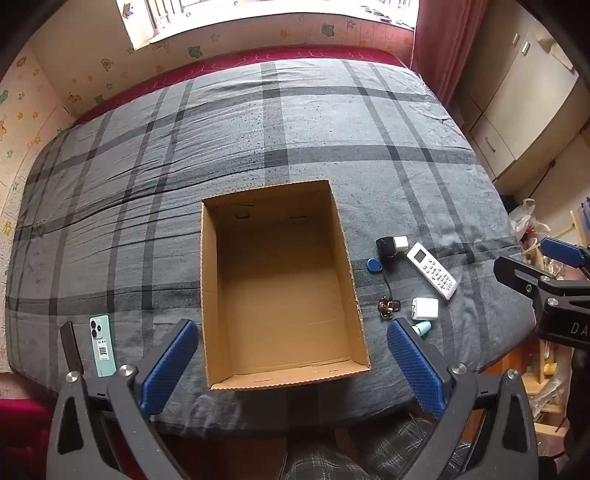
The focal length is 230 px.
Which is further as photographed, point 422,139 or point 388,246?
point 422,139

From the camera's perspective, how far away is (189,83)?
0.640 meters

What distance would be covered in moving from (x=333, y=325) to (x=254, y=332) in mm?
143

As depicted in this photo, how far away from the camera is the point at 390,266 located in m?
0.422

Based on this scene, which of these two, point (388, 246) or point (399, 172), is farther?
point (399, 172)

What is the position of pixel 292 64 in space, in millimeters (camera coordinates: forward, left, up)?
(642, -7, 735)

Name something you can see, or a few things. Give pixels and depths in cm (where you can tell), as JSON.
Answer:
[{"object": "mint phone", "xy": [101, 345]}, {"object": "white remote", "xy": [431, 270], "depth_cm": 40.4}, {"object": "white plug", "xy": [425, 308], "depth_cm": 37.4}, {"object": "keychain", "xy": [387, 307], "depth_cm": 39.2}, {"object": "blue round tag", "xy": [374, 264], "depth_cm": 42.2}, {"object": "black phone", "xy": [71, 347]}]

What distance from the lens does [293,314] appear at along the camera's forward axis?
0.399m

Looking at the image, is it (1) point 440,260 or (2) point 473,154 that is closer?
(1) point 440,260

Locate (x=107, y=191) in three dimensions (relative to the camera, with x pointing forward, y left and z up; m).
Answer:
(0.511, 0.569, 0.199)

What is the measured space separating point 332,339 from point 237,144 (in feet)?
1.683

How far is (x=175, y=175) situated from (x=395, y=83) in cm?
85.2

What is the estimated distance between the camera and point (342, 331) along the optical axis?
0.385 meters

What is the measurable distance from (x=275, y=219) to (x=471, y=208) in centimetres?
52.1

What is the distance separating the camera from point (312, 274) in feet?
1.386

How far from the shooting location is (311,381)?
0.834ft

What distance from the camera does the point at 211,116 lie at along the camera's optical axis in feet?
1.896

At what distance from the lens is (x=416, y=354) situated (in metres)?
0.086
